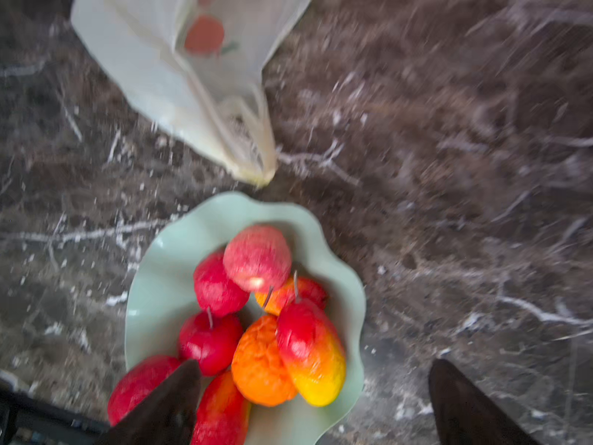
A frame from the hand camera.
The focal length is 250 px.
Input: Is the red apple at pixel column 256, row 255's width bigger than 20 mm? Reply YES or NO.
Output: YES
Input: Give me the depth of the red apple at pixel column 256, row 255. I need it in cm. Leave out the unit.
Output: 20.6
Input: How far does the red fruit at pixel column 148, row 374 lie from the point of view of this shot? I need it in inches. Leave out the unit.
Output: 8.2
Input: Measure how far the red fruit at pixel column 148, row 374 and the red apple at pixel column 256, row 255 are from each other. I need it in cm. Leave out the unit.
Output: 13.0
